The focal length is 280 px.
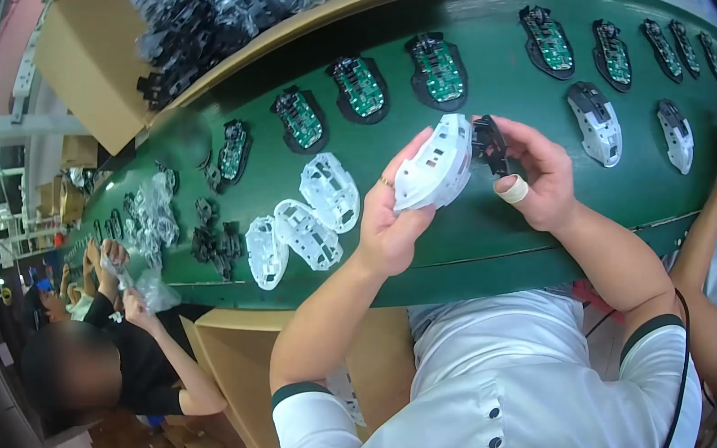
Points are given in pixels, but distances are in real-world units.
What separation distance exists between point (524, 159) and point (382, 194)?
6.59 inches

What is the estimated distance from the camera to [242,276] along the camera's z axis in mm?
499

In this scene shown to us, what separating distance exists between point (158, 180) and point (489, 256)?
69.9 centimetres

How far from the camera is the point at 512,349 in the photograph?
280 mm

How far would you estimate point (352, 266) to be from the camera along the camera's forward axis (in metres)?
0.291

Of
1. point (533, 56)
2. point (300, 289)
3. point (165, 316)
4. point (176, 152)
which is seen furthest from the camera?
point (165, 316)

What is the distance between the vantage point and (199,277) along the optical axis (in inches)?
21.98

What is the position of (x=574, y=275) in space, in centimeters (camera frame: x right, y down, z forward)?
(29.4, 6.9, 28.7)

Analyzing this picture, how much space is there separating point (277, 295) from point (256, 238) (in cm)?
10.7

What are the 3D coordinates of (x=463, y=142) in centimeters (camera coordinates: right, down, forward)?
(9.6, -7.4, 23.2)

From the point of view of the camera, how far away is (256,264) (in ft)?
1.418

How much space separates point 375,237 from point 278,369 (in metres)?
0.222

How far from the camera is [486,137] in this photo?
0.800 ft

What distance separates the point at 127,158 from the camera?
61.5 centimetres

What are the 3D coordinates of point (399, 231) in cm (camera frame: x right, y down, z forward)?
(3.6, 0.7, 23.7)

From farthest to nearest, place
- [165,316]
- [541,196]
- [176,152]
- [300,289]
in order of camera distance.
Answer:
[165,316] > [176,152] > [300,289] > [541,196]

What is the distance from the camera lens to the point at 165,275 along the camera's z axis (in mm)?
594

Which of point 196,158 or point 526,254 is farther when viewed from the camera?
point 196,158

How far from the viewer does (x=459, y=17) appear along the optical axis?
0.295 meters

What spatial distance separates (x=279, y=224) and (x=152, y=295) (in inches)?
13.23

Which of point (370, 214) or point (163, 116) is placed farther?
point (163, 116)

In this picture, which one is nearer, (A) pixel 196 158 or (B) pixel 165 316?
(A) pixel 196 158

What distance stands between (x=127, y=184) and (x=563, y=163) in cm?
100.0
